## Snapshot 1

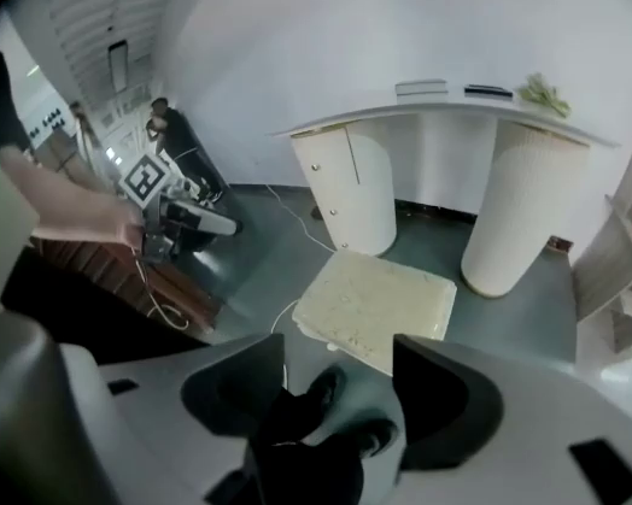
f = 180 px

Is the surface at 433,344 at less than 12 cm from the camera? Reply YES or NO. YES.
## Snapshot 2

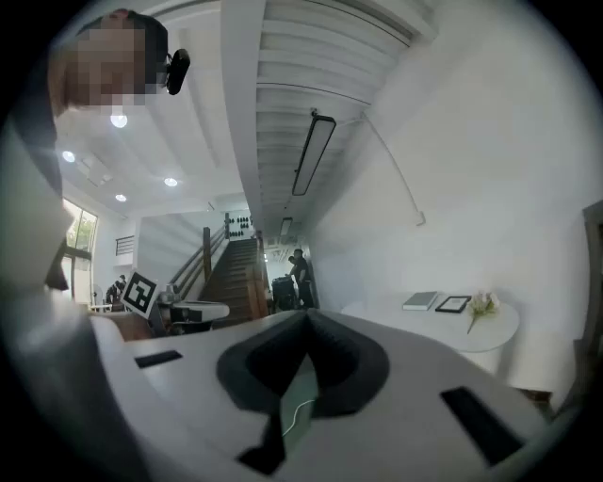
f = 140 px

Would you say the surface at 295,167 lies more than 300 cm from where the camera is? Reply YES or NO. NO.
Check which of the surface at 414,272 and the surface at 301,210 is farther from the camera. surface at 301,210
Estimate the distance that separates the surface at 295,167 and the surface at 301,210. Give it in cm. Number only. 148.7
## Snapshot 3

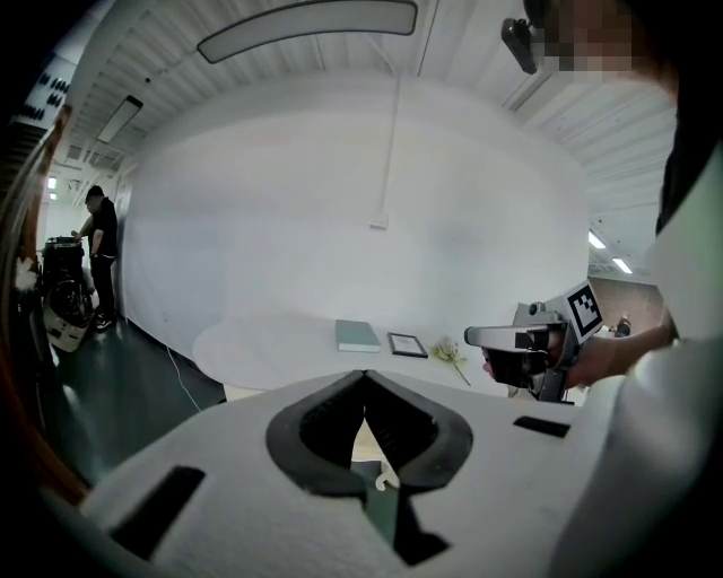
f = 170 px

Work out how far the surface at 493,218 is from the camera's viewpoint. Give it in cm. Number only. 85.8
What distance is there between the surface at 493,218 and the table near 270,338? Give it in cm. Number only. 135.5
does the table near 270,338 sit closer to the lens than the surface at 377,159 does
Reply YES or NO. YES.
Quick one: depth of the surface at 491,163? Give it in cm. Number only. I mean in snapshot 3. 81.2
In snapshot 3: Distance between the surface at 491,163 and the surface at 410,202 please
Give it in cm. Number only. 69.0
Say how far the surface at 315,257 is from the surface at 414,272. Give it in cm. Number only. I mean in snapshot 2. 263.1
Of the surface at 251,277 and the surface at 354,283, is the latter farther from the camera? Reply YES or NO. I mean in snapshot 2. YES.
